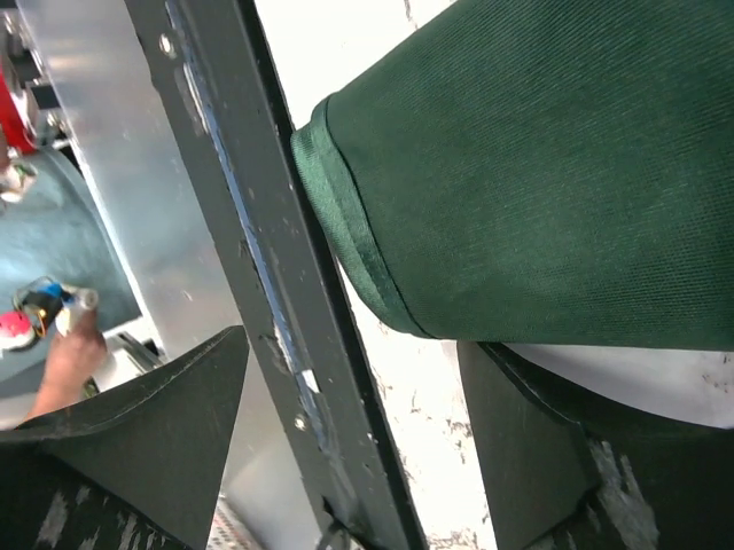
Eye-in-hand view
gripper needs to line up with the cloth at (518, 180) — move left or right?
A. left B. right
B
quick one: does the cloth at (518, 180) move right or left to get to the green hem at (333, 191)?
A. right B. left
B
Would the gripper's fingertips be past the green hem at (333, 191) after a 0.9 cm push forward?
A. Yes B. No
B
